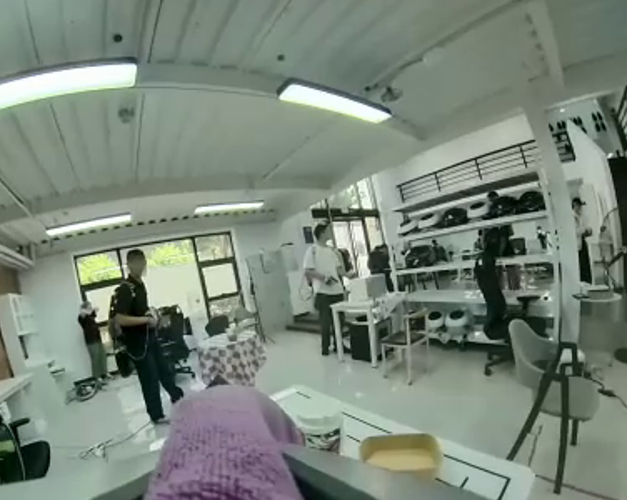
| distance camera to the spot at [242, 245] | 5907 mm. |
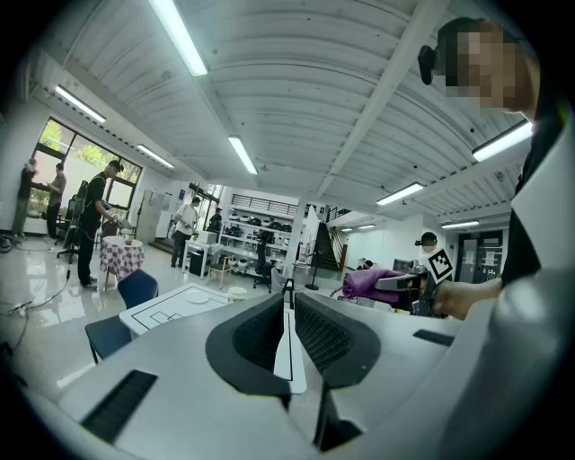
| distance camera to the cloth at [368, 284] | 271 mm. |
